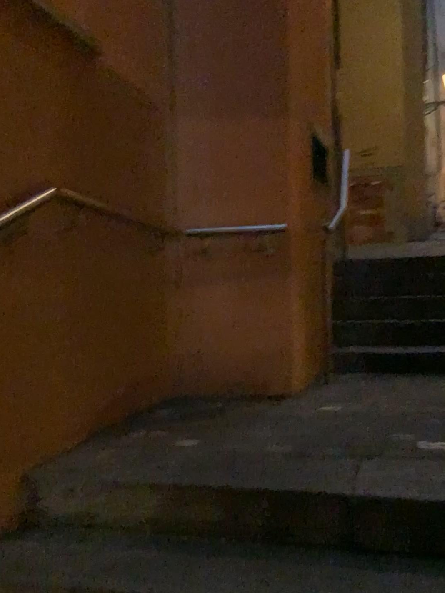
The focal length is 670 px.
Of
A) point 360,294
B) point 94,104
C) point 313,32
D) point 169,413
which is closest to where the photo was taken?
point 94,104

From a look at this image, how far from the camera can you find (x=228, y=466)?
2055mm

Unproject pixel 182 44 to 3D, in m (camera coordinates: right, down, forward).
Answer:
(-0.20, -1.26, 3.35)

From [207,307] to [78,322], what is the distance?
1.02 meters

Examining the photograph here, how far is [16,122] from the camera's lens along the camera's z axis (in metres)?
2.10

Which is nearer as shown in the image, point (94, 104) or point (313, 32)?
point (94, 104)

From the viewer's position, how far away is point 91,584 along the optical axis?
167 cm

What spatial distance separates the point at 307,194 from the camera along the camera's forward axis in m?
3.31

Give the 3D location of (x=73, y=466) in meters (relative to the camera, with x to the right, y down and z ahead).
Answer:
(-0.47, 0.53, 2.09)

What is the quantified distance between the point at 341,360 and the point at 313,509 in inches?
86.8

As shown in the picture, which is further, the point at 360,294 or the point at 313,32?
the point at 360,294

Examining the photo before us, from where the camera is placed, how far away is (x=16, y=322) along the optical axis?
205 cm

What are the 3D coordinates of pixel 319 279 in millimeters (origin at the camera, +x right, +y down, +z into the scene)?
(507, -91, 3462)

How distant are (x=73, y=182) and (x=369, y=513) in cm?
151

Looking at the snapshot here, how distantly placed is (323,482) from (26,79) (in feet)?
5.09

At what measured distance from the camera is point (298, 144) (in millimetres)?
3265

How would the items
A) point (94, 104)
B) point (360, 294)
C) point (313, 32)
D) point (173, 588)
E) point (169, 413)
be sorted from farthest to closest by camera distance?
point (360, 294), point (313, 32), point (169, 413), point (94, 104), point (173, 588)

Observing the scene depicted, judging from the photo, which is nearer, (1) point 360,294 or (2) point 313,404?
(2) point 313,404

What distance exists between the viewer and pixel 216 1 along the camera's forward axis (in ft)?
10.9

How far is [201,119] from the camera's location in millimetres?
3343

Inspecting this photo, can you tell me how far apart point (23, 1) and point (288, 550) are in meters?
1.85

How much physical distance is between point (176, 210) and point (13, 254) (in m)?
1.38

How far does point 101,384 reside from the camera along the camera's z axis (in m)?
2.57
